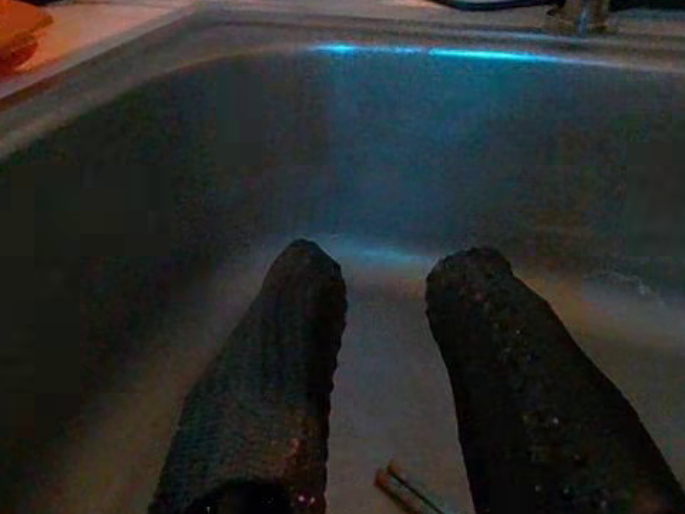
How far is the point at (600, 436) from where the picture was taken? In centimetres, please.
6.1 centimetres
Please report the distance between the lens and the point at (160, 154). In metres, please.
0.313 metres
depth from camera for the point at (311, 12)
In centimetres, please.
38.0 centimetres
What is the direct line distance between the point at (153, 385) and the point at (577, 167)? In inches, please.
10.7 inches
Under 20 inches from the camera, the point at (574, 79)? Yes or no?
yes
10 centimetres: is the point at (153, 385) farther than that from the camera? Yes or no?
yes
